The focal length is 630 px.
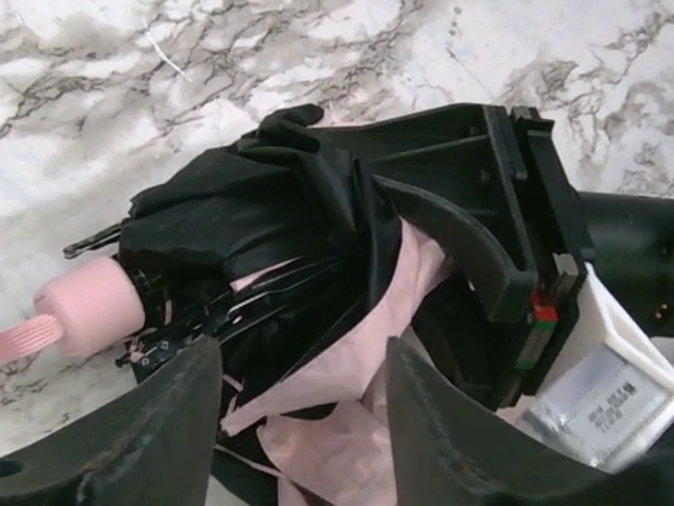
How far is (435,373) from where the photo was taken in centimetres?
11.7

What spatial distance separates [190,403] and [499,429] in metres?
0.055

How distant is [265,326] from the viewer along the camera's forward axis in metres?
0.209

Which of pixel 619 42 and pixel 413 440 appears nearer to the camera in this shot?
pixel 413 440

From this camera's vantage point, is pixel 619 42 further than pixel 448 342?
Yes

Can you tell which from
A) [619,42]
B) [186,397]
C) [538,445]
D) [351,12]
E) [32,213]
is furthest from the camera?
[619,42]

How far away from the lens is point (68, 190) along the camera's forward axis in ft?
0.909

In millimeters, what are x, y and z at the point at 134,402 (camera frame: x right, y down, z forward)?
(-33, 24, 101)

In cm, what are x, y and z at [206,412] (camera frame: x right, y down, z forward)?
(-2.7, 3.3, 12.7)

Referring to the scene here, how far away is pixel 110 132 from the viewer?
292 millimetres

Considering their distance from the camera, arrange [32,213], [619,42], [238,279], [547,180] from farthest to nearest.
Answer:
1. [619,42]
2. [32,213]
3. [547,180]
4. [238,279]

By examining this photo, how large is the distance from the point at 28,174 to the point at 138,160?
0.158ft

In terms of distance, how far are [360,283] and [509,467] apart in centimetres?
13.7

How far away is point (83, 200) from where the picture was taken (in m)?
0.279

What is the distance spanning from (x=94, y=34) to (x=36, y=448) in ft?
0.876

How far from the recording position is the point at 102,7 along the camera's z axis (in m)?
0.308

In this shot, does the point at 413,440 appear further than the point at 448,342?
No

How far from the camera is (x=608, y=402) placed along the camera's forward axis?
0.168m

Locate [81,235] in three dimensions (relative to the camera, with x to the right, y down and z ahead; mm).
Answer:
(-112, -7, 274)

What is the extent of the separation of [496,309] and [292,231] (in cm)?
7.1

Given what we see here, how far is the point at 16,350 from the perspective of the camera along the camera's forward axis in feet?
0.621

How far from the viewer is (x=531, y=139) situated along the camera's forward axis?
9.67 inches

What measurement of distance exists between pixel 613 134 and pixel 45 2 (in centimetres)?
36.8
